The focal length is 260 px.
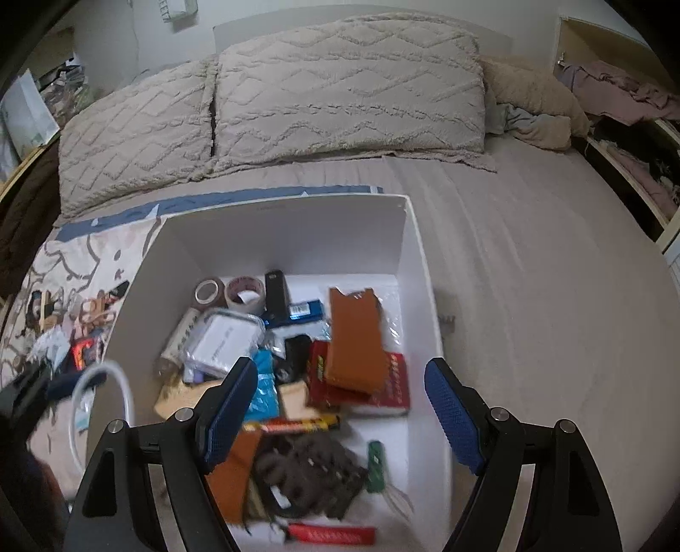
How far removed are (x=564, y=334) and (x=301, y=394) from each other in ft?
1.117

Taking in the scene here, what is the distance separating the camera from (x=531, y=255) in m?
0.337

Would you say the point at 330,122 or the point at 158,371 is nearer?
the point at 158,371

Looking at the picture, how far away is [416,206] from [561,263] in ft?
0.897

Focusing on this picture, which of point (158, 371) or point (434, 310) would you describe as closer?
point (434, 310)

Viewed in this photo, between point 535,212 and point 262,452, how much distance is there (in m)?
0.567

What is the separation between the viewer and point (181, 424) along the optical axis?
64 mm

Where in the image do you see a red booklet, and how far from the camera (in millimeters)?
(395,386), 211 millimeters

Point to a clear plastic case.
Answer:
[224, 341]

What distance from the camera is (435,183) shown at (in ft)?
1.462

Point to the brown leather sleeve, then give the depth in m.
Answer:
(355, 339), 0.214 m

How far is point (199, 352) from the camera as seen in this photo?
22.2 centimetres

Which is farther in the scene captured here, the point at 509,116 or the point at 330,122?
the point at 509,116

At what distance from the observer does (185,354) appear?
0.719ft

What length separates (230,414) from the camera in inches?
3.12

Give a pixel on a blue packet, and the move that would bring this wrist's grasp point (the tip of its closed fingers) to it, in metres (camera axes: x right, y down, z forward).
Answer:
[264,388], offset (-0.069, 0.047, 0.081)

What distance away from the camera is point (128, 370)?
17.4cm

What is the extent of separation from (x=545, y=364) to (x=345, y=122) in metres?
0.557

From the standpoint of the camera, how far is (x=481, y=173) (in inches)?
18.53

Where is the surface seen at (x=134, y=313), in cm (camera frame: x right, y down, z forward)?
(-19.7, 2.0, 19.1)

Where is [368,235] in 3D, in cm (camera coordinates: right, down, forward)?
(2.6, -5.7, 26.2)
